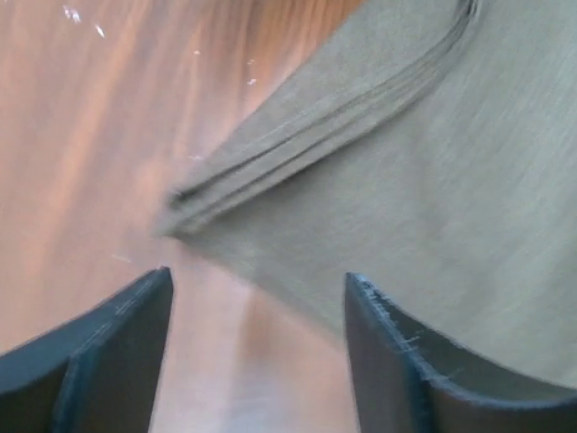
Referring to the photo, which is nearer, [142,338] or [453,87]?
[142,338]

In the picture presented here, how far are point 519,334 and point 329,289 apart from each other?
0.307 ft

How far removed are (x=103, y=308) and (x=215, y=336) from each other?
0.145 metres

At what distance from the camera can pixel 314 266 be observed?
0.250m

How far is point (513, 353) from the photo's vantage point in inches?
9.22

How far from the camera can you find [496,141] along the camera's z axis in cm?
25.1

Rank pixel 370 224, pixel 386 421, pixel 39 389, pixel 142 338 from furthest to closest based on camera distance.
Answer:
pixel 370 224 → pixel 142 338 → pixel 386 421 → pixel 39 389

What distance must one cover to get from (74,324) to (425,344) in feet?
0.228

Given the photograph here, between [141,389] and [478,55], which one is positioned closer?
[141,389]

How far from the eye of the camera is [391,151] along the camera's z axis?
0.839 ft

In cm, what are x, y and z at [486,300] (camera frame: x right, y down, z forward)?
(9.6, 4.1, 23.9)

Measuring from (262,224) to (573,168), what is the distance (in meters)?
0.160

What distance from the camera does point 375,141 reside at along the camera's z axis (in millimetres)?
258

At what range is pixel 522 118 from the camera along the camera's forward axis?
0.252m

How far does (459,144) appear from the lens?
253mm

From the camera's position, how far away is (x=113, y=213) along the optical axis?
10.42 inches

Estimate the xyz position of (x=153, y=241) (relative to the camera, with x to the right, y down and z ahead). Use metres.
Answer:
(-0.072, 0.013, 0.260)

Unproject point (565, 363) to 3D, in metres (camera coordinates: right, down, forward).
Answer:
(0.130, 0.069, 0.231)

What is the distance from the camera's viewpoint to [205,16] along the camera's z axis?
11.01 inches

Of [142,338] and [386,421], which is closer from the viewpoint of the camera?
[386,421]

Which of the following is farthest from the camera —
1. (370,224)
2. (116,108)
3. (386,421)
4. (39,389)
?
(116,108)

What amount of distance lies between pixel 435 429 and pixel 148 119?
243 millimetres

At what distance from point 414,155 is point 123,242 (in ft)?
0.528
